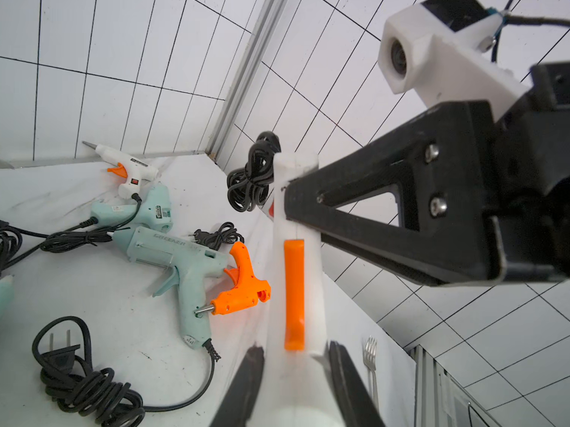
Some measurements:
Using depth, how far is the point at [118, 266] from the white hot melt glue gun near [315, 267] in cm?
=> 35.0 centimetres.
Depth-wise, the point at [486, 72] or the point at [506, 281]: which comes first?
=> The point at [506, 281].
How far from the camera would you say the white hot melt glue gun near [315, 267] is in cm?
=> 10.4 centimetres.
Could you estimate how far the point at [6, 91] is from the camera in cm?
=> 33.9 centimetres.
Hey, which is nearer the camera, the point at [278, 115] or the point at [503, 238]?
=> The point at [503, 238].
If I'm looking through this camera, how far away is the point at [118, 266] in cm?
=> 35.4 centimetres.
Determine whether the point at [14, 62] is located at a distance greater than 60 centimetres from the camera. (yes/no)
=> No.
